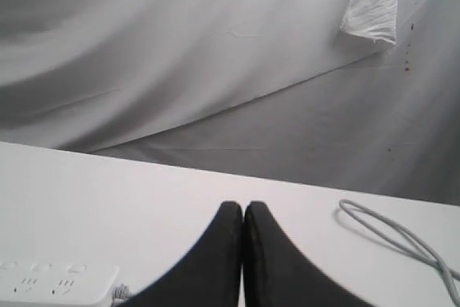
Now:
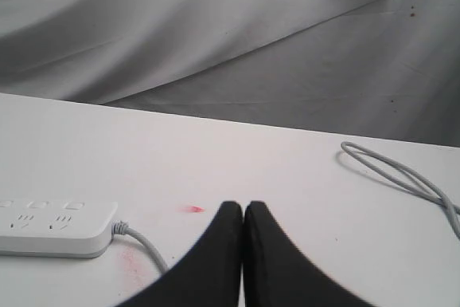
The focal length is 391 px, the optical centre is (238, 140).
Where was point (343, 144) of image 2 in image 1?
[341, 202]
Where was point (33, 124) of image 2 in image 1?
[37, 176]
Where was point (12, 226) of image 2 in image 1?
[15, 290]
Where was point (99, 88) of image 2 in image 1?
[103, 133]
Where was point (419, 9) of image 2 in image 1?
[413, 64]
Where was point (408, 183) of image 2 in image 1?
[405, 245]
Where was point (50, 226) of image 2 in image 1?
[53, 291]
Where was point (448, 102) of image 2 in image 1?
[444, 153]
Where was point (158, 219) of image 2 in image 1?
hidden
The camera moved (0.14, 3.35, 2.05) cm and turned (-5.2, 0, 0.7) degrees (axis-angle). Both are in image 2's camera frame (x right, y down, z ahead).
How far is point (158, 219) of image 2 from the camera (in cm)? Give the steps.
Same point in image 1: hidden, so can't triangulate
Depth by eye ≈ 47.5 cm
